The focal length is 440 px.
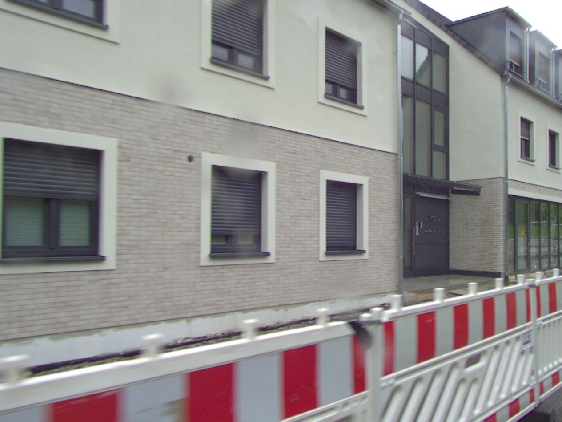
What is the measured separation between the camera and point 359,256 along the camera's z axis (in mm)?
8870

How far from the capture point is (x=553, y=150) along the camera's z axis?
662 inches

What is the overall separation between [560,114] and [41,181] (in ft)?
58.4

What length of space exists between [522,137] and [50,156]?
13.9 metres

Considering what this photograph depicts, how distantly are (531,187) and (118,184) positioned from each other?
13734 mm

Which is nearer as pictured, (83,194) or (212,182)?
(83,194)

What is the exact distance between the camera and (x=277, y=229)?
755 centimetres

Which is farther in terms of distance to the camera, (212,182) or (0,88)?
(212,182)

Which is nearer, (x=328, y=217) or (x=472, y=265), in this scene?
(x=328, y=217)

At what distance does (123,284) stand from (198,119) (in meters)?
2.53

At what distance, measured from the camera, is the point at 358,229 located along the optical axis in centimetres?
915

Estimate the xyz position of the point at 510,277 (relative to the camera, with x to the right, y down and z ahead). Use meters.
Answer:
(6.95, 1.94, 13.16)

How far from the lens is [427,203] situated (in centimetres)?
1379

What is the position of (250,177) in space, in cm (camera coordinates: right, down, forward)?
(-49, -53, 739)

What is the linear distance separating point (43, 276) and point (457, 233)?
12582 millimetres

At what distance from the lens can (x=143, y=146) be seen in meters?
6.08

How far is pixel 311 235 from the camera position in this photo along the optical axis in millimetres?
8048

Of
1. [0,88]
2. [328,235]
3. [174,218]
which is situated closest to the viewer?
[0,88]

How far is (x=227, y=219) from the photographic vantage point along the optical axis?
7.06 metres

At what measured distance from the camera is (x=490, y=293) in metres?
10.4

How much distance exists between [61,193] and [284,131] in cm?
372

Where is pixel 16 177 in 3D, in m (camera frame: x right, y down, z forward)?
(-3.07, -0.37, 5.23)

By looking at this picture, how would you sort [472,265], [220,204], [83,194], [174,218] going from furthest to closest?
[472,265] → [220,204] → [174,218] → [83,194]
